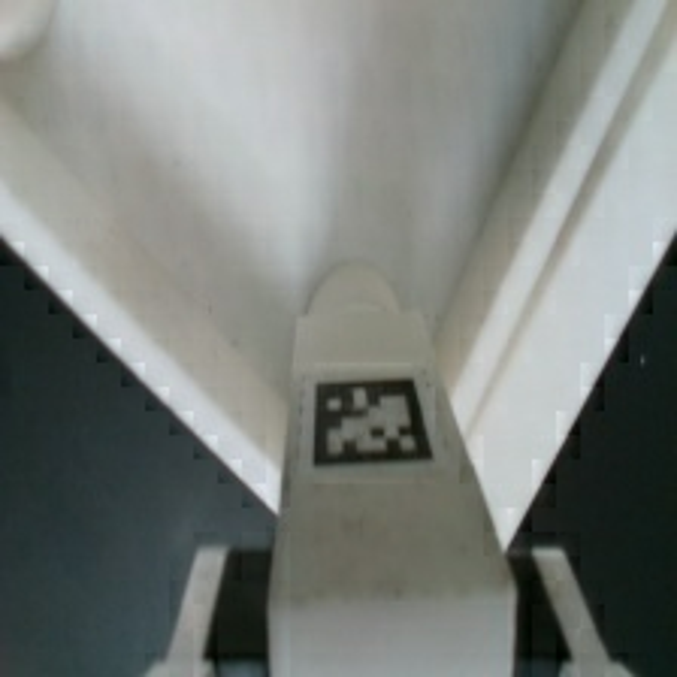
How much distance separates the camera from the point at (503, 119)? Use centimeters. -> 13.9 cm
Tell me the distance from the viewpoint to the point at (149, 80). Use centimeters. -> 13.4 cm
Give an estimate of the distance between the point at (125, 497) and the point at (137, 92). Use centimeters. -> 7.4 cm
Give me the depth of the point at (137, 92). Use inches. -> 5.3 in
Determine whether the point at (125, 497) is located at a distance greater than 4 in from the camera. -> Yep
